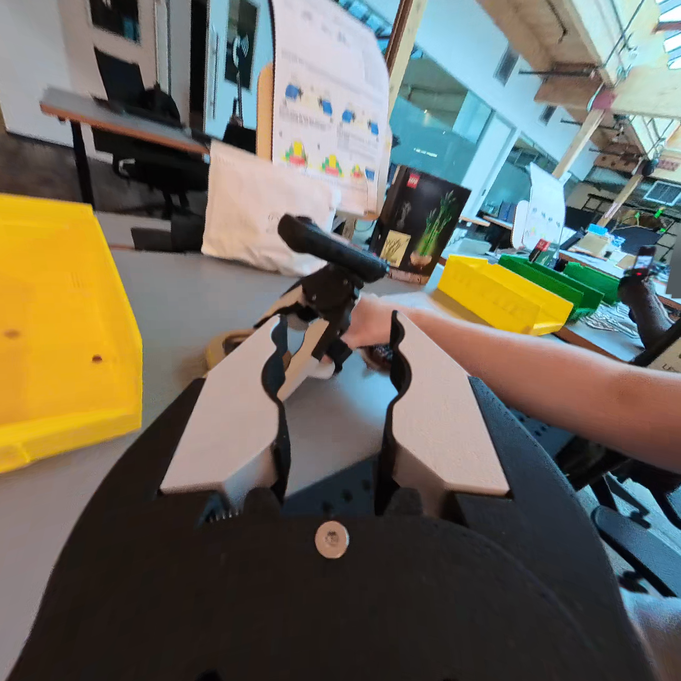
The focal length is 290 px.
depth from camera for the spot at (136, 41)
Give it in metres. Return JSON.
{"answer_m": 2.93}
How far away from the viewer does the spot at (66, 596) sit? Give it in metres. Return JSON.
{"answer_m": 0.05}
How far away from the viewer does the spot at (70, 223) sit? Give it in metres. Return JSON.
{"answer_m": 0.34}
Does the spot at (562, 205) lie beyond 3.3 m of the camera? Return JSON.
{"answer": false}
depth from camera for the spot at (77, 21)
Give it in metres. Return JSON.
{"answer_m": 2.76}
Which one is more distant from the lens: the spot at (59, 435) or the spot at (49, 146)? Return JSON.
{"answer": "spot at (49, 146)"}
Calculate the distance from the spot at (66, 596) to the spot at (49, 146). Give it in metres. Return JSON.
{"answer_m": 4.96}
